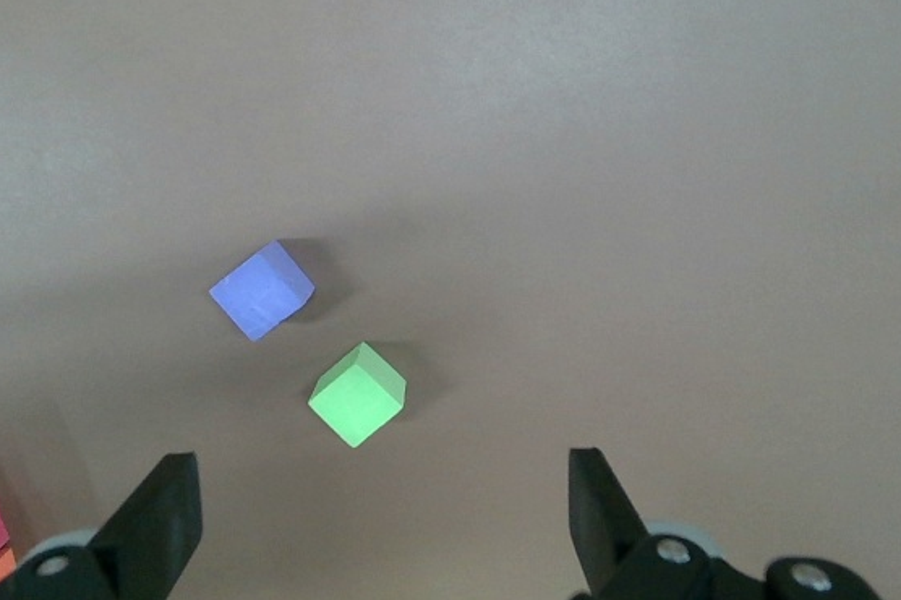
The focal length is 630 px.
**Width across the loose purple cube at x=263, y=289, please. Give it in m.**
0.074 metres.

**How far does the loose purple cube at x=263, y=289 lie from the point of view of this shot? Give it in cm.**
53.7 centimetres.

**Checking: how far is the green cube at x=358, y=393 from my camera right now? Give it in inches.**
21.6 inches.

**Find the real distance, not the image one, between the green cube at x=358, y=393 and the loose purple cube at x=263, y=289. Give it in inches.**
4.8 inches.

